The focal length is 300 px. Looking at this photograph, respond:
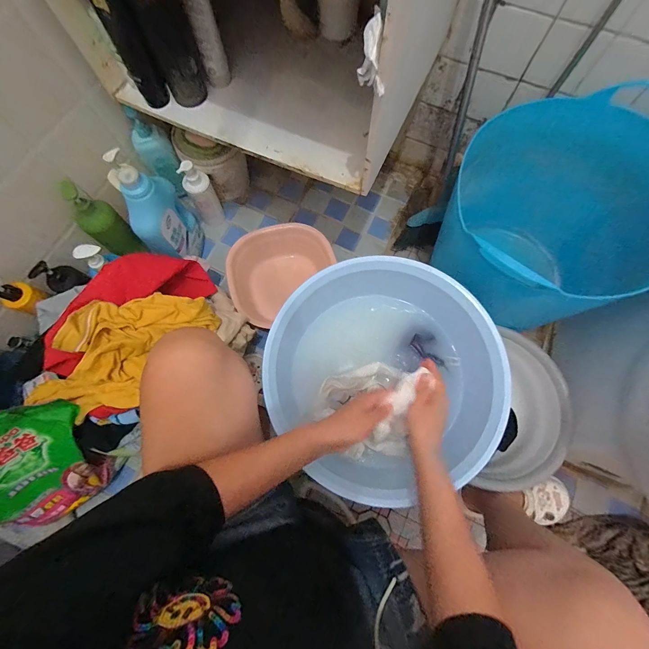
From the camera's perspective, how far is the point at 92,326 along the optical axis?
52.8cm

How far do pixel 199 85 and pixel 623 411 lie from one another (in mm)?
992

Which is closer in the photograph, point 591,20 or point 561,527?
point 591,20

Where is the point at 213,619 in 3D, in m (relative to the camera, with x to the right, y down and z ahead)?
(-0.083, 0.222, 0.225)

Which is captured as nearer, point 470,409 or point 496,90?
point 470,409

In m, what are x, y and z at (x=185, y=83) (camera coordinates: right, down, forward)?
(-0.264, -0.460, 0.569)

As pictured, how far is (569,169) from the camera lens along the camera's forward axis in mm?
676

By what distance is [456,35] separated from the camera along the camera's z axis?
2.126ft

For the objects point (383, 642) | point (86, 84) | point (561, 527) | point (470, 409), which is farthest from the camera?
point (561, 527)

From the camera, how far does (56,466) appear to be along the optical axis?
1.932 feet

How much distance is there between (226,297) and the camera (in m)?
0.726

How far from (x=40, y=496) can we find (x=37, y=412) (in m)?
0.201

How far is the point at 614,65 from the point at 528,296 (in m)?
0.470

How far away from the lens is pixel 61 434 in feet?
1.855

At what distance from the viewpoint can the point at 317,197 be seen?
954 millimetres

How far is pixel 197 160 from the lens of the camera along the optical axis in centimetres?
74.7

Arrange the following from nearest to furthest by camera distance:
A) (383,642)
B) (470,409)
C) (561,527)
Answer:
1. (383,642)
2. (470,409)
3. (561,527)

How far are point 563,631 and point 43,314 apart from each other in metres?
0.965

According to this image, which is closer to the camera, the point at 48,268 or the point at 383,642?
the point at 383,642

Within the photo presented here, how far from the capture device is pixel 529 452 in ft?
2.249

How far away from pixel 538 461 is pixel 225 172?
1.037 m

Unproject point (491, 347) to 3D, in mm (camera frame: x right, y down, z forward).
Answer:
(281, 38, 502)

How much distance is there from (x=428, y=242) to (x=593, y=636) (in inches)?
32.33
